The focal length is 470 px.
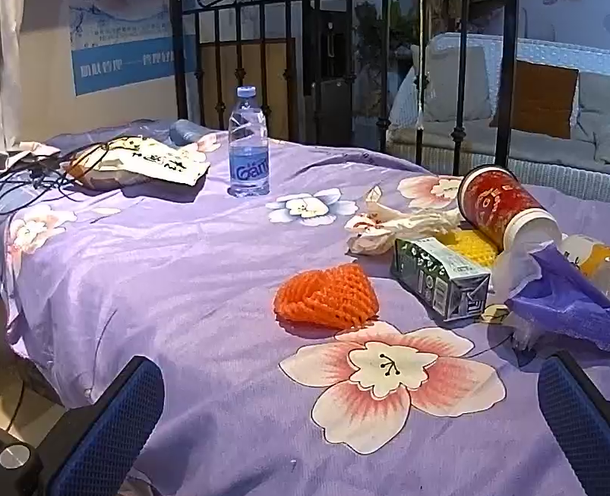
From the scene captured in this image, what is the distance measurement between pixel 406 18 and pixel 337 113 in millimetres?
974

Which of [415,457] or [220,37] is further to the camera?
[220,37]

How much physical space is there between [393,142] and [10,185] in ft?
4.344

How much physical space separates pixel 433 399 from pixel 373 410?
0.043 meters

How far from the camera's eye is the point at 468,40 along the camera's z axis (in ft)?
6.114

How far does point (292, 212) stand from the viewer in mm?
700

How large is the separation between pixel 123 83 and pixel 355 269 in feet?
4.673

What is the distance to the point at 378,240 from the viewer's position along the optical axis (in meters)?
0.496

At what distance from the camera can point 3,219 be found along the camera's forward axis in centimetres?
71.6

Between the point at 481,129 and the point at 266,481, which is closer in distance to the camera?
the point at 266,481

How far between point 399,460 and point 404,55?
2.466 metres

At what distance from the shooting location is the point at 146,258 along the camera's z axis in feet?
1.741

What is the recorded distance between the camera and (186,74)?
1675mm

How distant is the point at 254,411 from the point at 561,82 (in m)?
1.922

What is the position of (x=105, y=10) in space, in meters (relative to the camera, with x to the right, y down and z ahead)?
(-0.708, -0.801, 1.355)

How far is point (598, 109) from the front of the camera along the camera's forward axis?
1.579 meters

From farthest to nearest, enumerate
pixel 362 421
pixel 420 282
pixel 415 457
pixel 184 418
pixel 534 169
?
pixel 534 169 > pixel 420 282 > pixel 184 418 > pixel 362 421 > pixel 415 457

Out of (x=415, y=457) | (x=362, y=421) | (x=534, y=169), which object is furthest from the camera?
(x=534, y=169)

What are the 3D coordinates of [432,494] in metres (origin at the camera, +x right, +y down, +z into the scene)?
(0.071, 0.146, 0.240)

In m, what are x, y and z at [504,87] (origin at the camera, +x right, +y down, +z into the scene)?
(0.462, -0.375, 0.974)

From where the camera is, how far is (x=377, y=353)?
1.147 feet

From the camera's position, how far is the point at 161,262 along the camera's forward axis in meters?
0.523

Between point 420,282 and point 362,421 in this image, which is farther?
point 420,282
